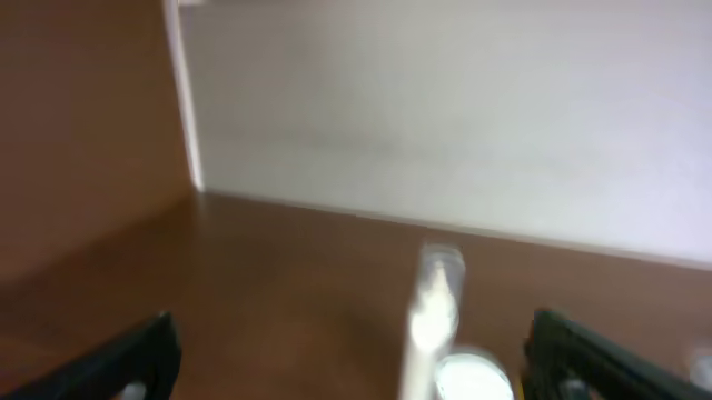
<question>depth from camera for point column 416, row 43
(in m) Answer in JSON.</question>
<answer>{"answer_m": 0.547}</answer>
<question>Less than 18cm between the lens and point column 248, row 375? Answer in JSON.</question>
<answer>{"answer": false}</answer>
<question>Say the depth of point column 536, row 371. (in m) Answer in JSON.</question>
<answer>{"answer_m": 0.091}</answer>
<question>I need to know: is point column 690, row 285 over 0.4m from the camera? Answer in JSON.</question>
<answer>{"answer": true}</answer>
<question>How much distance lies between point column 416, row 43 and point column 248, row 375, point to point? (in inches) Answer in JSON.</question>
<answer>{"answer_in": 19.4}</answer>
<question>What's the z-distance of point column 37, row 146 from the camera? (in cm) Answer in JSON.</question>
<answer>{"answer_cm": 46.9}</answer>
